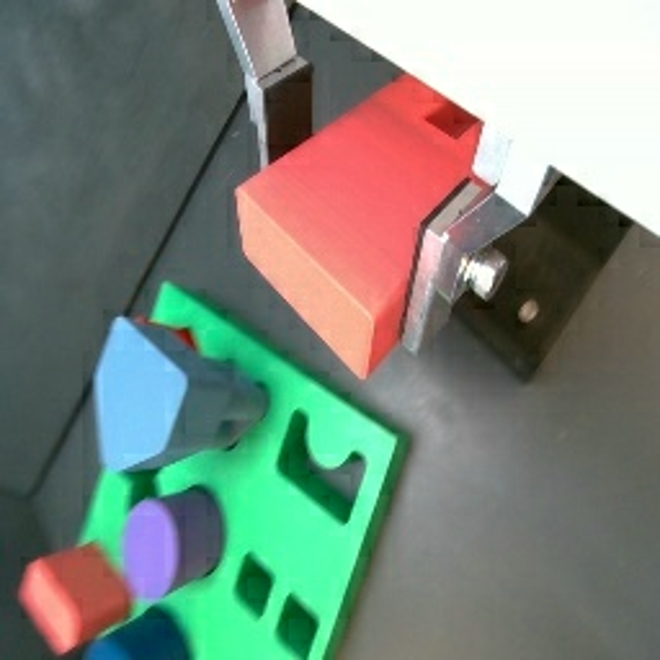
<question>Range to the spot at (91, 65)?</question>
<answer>36.2 centimeters.</answer>
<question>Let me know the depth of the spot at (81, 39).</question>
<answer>35.4 centimeters.</answer>
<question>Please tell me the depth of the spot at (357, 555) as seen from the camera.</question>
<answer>26.8 centimeters.</answer>
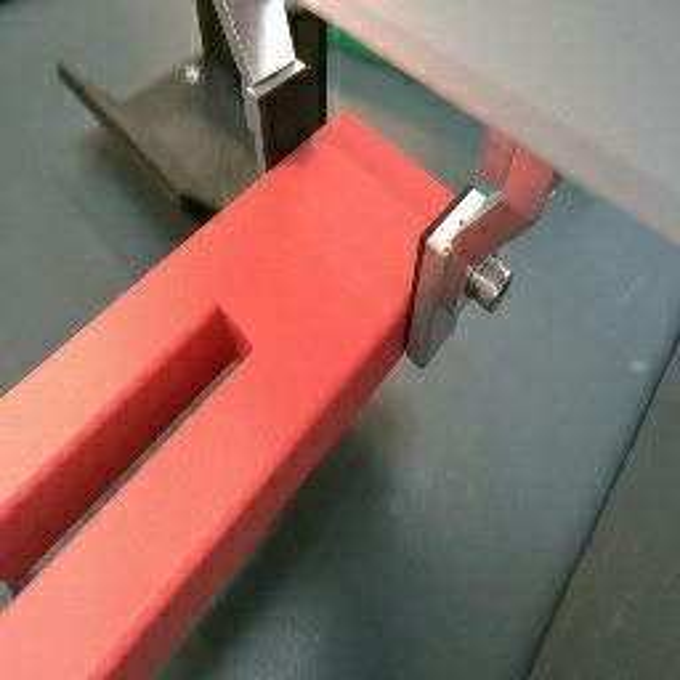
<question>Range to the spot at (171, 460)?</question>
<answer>11.1 centimeters.</answer>
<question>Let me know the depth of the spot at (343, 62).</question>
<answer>31.9 centimeters.</answer>
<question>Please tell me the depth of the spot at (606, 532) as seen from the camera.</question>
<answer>16.0 centimeters.</answer>
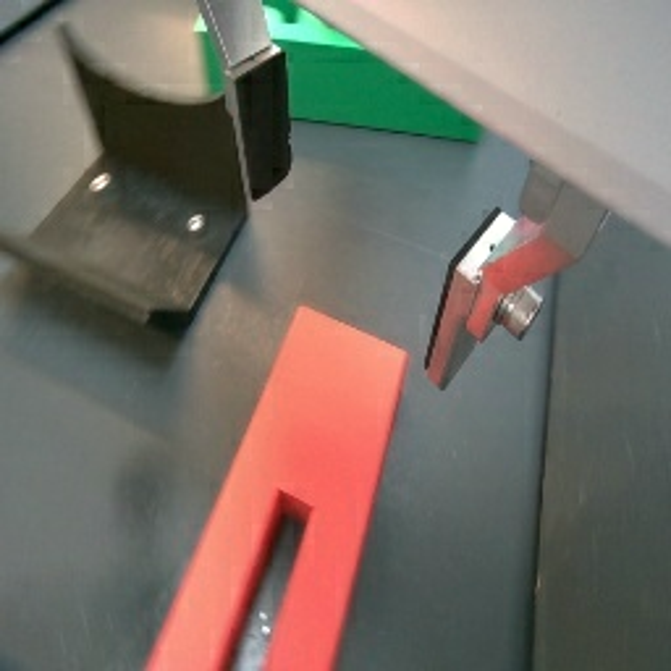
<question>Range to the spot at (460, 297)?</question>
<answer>11.5 centimeters.</answer>
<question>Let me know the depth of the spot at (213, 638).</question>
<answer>15.3 centimeters.</answer>
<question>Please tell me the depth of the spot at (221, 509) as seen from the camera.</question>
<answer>17.5 centimeters.</answer>
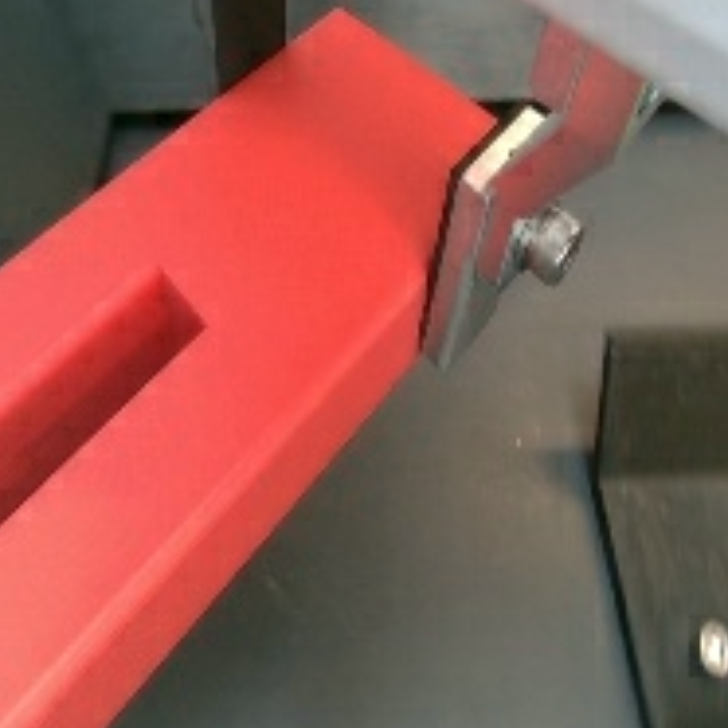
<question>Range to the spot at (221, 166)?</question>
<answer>14.2 centimeters.</answer>
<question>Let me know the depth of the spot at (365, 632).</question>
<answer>20.9 centimeters.</answer>
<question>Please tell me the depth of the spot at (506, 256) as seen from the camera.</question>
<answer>12.1 centimeters.</answer>
